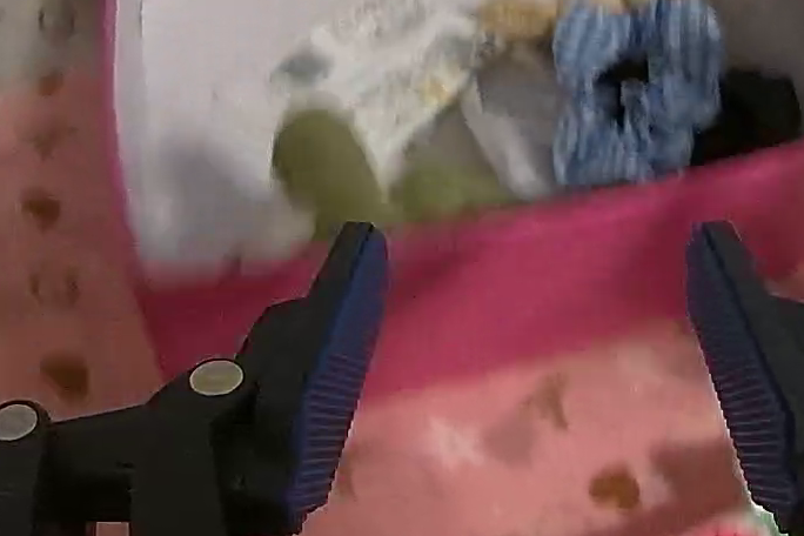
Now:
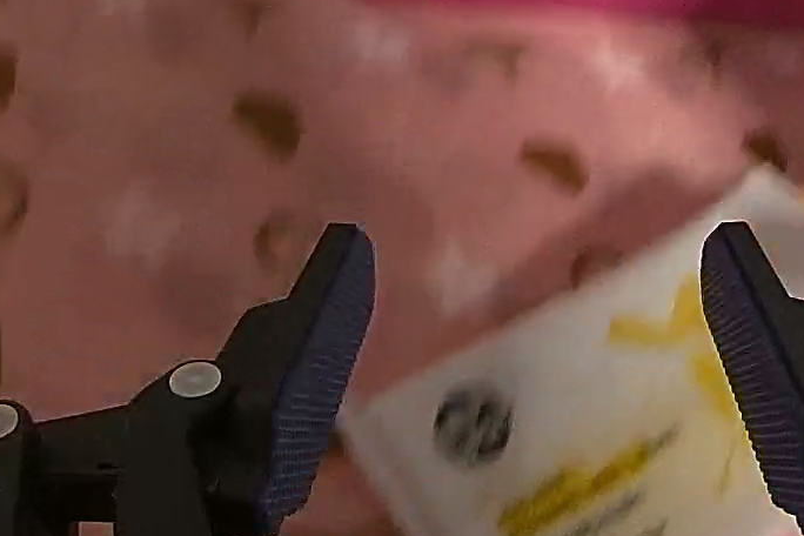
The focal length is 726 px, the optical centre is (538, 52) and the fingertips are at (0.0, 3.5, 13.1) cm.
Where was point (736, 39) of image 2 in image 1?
[578, 369]
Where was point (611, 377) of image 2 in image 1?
out of view
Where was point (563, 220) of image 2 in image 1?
out of view
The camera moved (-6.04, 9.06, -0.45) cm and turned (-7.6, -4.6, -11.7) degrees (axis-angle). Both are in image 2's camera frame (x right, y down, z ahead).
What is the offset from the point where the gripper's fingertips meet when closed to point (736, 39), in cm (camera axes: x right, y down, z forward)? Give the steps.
Same point in image 1: (578, 369)
Lens distortion: too large to triangulate
Depth by eye ≈ 27.1 cm
Right of the camera ≈ 7.6 cm
Down from the camera ≈ -0.5 cm
From the fingertips = (right, down, depth) - fingertips = (7.6, -0.5, 27.1) - (0.0, 3.5, 13.1) = (7.6, -4.0, 14.0) cm
Between the fingers? no
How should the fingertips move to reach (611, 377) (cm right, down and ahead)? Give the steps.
Same point in image 1: out of view, so can't triangulate
Depth by eye ≈ 14.8 cm
Right of the camera ≈ 1.6 cm
Down from the camera ≈ 7.1 cm
From the fingertips = (right, down, depth) - fingertips = (1.6, 7.1, 14.8) - (0.0, 3.5, 13.1) = (1.6, 3.6, 1.7) cm
Between the fingers? no
